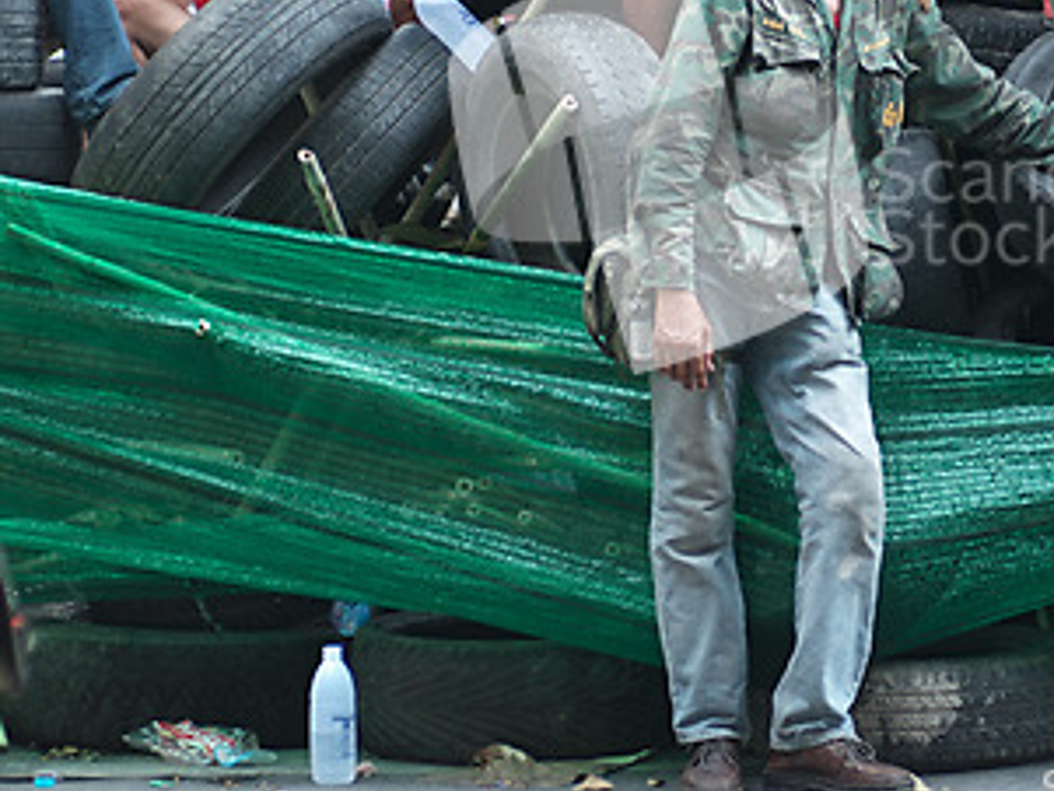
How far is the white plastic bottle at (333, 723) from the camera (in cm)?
1282.0
